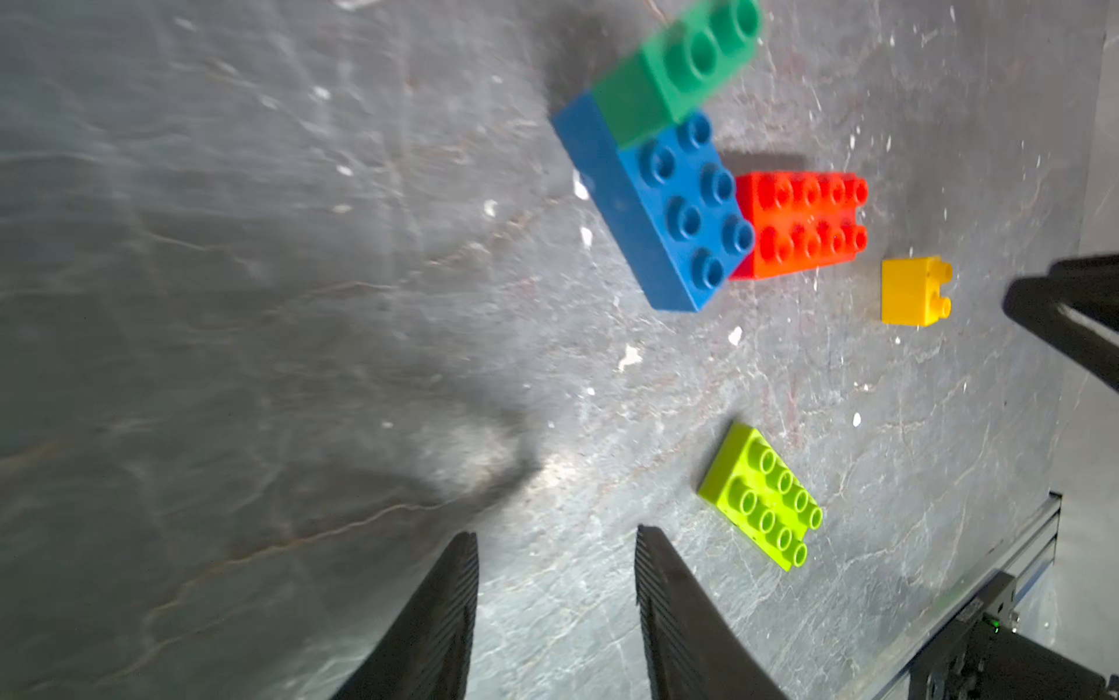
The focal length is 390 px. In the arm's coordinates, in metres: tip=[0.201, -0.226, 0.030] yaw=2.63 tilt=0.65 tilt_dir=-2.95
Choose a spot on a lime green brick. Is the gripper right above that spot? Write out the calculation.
Lime green brick: at (697, 52)
Where the gripper would land: (522, 518)
Offset right in the picture ~ 0.020 m
Offset up in the picture ~ 0.104 m
Picture right, in the arm's axes = (cos(yaw), sin(yaw)) = (cos(2.63), sin(2.63)) = (-0.872, 0.490)
Picture up, in the arm's axes = (-sin(yaw), cos(yaw)) = (-0.490, -0.872)
Move = offset right * picture right + offset up * picture up = 0.020 * (-0.872, 0.490) + 0.104 * (-0.490, -0.872) = (-0.068, -0.081) m
Goal = tip + move = (0.201, -0.226) + (-0.068, -0.081) = (0.133, -0.307) m
Length of the move = sqrt((-0.068)**2 + (-0.081)**2) = 0.106 m
Lined up (within 0.02 m)? 0.106 >= 0.02, so no
